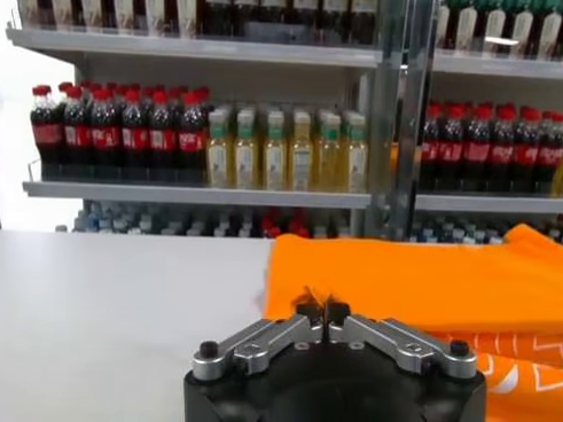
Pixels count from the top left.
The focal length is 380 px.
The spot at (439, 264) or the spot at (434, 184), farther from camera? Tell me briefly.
It's the spot at (434, 184).
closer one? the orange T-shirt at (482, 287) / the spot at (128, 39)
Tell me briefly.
The orange T-shirt at (482, 287) is closest.
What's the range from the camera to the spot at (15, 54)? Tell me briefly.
Maybe 149.1 cm.
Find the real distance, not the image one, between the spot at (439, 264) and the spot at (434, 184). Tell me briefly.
Around 66.6 cm, point to point.
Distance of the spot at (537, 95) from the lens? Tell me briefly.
Its depth is about 128.1 cm.
